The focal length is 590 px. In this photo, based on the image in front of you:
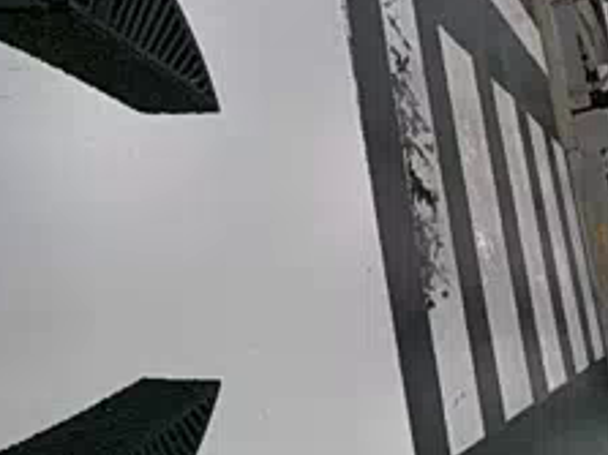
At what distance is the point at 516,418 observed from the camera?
3.04 m

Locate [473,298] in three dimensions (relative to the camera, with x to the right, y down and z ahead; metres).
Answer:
(0.851, 0.358, 2.884)

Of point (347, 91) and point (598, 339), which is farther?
point (598, 339)

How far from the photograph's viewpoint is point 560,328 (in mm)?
4277

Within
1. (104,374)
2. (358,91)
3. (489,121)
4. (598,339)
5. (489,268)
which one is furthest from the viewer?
(598,339)

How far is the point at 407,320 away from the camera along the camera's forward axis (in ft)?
7.44

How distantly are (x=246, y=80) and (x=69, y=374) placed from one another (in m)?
0.28

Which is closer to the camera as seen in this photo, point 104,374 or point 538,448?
point 104,374

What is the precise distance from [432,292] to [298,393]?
2.12 metres

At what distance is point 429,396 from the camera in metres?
2.27

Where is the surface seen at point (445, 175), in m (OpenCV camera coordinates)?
(0.720, -0.263, 2.934)

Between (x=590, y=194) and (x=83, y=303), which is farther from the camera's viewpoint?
(x=590, y=194)

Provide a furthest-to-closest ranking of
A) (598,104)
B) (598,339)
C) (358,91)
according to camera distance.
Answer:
(598,104) → (598,339) → (358,91)

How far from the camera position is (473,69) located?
375.6 centimetres

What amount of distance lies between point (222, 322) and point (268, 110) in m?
0.20

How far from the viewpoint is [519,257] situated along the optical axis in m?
3.72

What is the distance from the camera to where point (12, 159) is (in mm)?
345

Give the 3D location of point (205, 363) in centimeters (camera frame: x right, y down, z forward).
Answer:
(-6.2, 9.0, 40.8)

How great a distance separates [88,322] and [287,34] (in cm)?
34.5

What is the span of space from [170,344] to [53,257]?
0.286ft

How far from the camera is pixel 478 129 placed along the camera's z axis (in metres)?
3.58

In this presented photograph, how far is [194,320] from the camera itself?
16.19 inches

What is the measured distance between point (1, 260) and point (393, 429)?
0.39 meters
